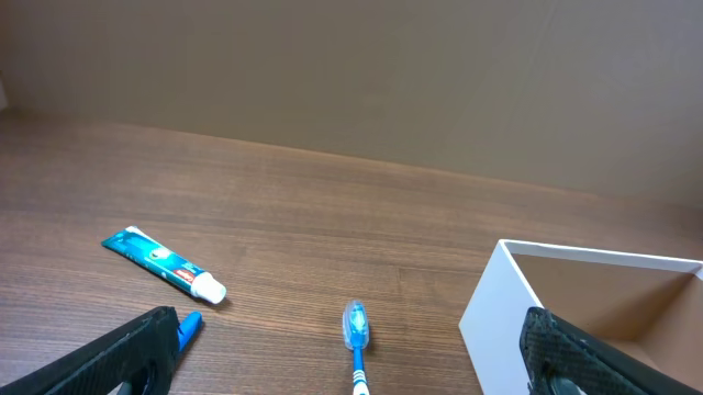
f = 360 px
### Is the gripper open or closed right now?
It is open.

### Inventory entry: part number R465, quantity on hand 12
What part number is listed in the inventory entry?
R465

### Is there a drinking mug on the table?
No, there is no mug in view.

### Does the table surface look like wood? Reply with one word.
Yes

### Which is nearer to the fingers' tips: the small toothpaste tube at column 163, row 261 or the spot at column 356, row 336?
the spot at column 356, row 336

